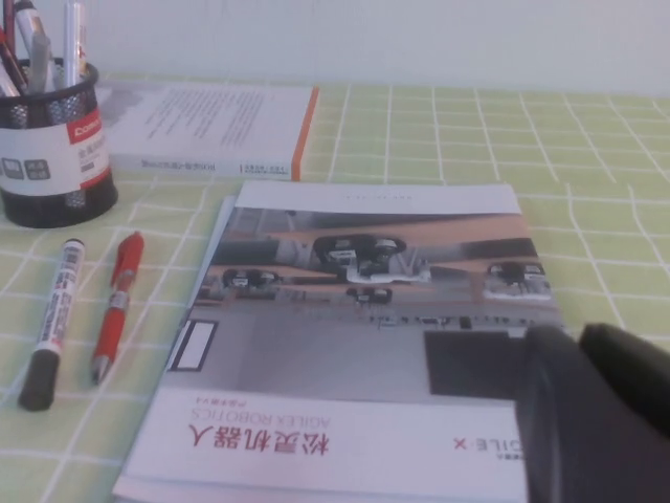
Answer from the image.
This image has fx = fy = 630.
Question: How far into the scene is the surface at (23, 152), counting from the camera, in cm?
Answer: 44.4 cm

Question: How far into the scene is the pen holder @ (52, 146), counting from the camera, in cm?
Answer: 44.6 cm

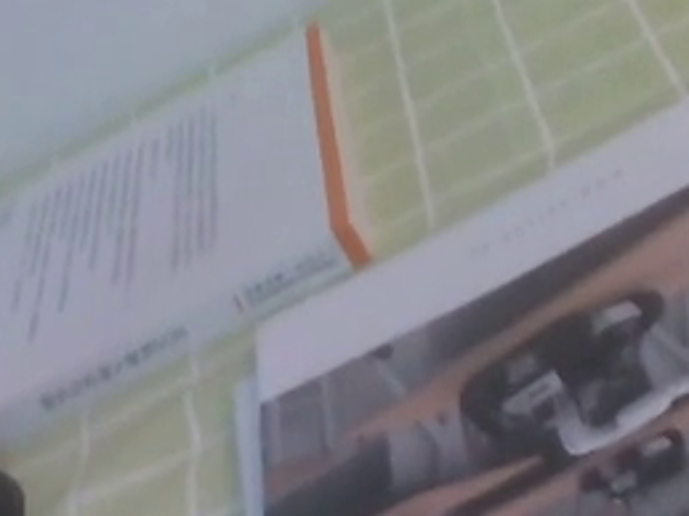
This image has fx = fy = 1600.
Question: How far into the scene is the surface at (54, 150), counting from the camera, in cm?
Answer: 82.9 cm

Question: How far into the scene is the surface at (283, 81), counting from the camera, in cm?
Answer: 69.7 cm

